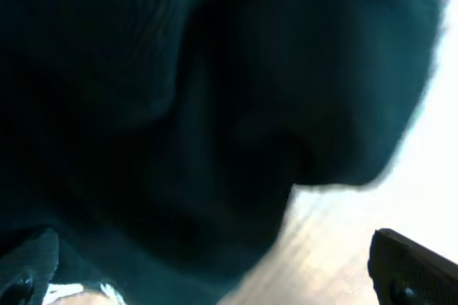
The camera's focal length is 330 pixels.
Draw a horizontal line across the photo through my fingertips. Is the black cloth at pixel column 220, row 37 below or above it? Above
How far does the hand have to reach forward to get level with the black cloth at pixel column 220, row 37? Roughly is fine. About 4 cm
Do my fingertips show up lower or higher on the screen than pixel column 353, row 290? Higher
